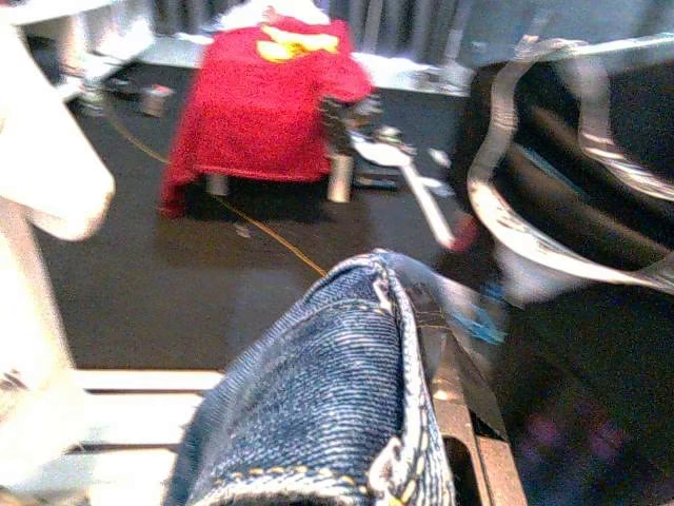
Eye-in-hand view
hey which is further back, the spot at pixel [309, 61] or the spot at pixel [450, 351]
the spot at pixel [309, 61]

hey which is further back, the spot at pixel [329, 65] or the spot at pixel [303, 439]
the spot at pixel [329, 65]

hey which is further back, the spot at pixel [195, 168] or the spot at pixel [20, 393]
the spot at pixel [195, 168]

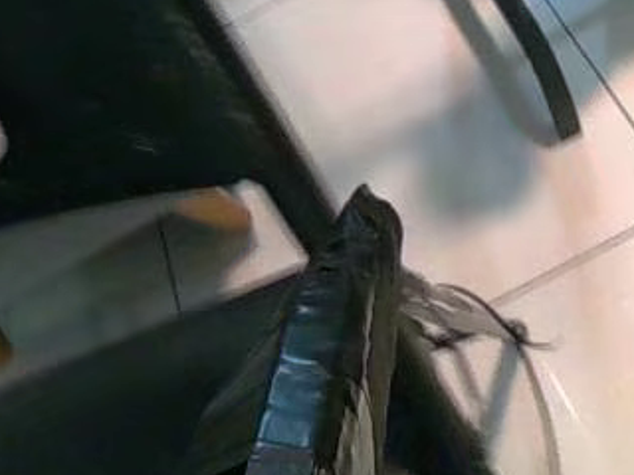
hey which is further back, the spot at pixel [609, 103] or the spot at pixel [298, 311]
the spot at pixel [609, 103]

hey which is further back, the spot at pixel [577, 458] or the spot at pixel [557, 32]
the spot at pixel [557, 32]

hey which is further back, the spot at pixel [551, 420] or the spot at pixel [407, 4]
the spot at pixel [407, 4]

